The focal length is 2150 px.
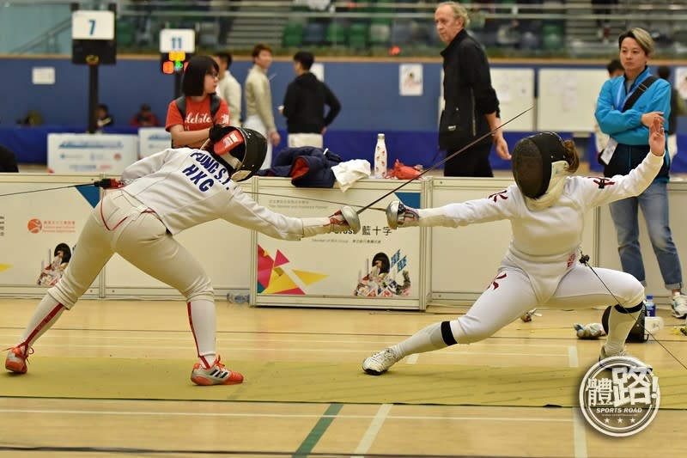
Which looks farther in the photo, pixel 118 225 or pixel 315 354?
pixel 315 354

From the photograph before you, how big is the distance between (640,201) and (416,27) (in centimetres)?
2628

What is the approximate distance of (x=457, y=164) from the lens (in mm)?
15764

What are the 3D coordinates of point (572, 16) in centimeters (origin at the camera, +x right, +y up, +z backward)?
(436, 404, -4084)

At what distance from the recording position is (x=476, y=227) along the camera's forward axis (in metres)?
15.4

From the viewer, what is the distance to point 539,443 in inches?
324

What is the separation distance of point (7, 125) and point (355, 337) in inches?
1187

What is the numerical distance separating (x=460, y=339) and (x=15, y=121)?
3322 cm

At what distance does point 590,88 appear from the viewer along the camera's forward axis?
40936 millimetres

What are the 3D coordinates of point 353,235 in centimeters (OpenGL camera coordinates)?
(7, -5, -1522)

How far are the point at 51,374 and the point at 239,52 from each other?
3107 centimetres

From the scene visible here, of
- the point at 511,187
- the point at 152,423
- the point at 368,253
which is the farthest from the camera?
the point at 368,253

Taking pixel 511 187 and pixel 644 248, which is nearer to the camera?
pixel 511 187

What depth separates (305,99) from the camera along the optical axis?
73.5ft

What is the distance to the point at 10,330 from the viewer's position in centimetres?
1340

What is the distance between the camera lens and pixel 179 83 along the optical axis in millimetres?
32227

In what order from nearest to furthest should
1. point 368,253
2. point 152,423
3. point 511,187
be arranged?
point 152,423, point 511,187, point 368,253

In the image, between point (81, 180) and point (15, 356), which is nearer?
point (15, 356)

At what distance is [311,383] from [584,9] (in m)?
30.9

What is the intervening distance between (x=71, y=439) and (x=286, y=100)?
14501 millimetres

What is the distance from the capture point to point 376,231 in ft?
49.5

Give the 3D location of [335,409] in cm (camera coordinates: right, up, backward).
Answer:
(-4, -79, -938)

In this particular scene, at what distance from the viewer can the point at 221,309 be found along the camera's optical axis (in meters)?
15.1
